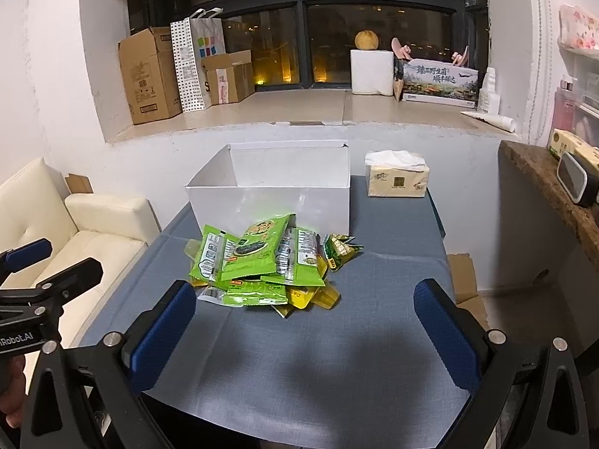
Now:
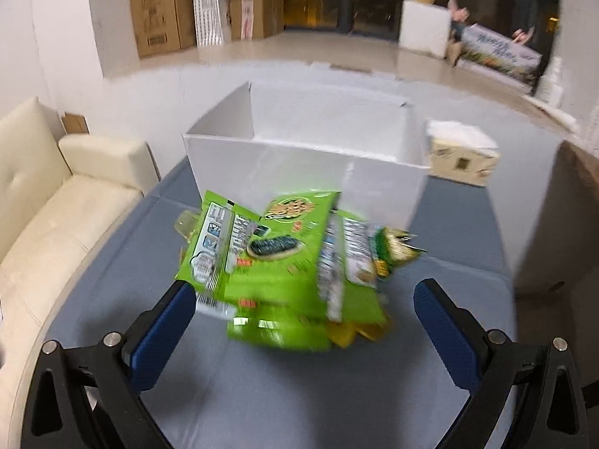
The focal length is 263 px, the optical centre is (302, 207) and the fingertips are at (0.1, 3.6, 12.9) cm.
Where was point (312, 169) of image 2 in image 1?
[276, 201]
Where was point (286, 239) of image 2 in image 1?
[258, 243]
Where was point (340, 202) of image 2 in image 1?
[297, 221]
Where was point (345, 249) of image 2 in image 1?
[298, 247]
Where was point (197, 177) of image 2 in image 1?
[197, 216]
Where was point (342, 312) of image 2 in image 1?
[295, 280]
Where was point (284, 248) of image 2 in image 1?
[256, 248]
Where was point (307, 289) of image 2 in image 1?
[270, 266]
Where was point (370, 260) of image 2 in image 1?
[316, 254]
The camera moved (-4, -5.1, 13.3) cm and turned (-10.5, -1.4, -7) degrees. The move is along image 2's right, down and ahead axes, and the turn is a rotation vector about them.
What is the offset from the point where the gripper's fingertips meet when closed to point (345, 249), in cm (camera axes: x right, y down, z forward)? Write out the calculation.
In image 1: (298, 247)
Lens distortion: small
Without the rotation = (298, 247) rotated by (10.5, 1.4, 7) degrees = (303, 198)
Disparity in y = 198 - 249 = -51 px
Pixels from centre = 198 - 207 = -9 px
Depth = (focal length * move down - pixels from centre * move ahead) / disparity = (263 * (-5.1) - (-9) * 13.3) / (-51) = (-1341.3 - (-119.7)) / (-51) = -1221.6 / (-51) = 24.0 cm
Right of the camera = (x - centre x) * depth / focal length = (345 - 302) * 24.0 / 263 = 3.9 cm
Down from the camera = (y - centre y) * depth / focal length = (249 - 207) * 24.0 / 263 = 3.8 cm
From the fingertips = (right, down, depth) - fingertips = (3.9, 3.8, 24.0) - (0.1, 3.6, 12.9) = (3.8, 0.2, 11.1) cm
Would the fingertips close on that exact spot? no
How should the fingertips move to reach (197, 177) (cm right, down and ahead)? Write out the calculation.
In image 1: (197, 216)
Lens distortion: too large to triangulate
Depth ≈ 33.0 cm
Right of the camera ≈ -14.1 cm
Down from the camera ≈ -4.0 cm
From the fingertips = (right, down, depth) - fingertips = (-14.1, -4.0, 33.0) - (0.1, 3.6, 12.9) = (-14.2, -7.6, 20.1) cm
Would the fingertips close on that exact spot? no
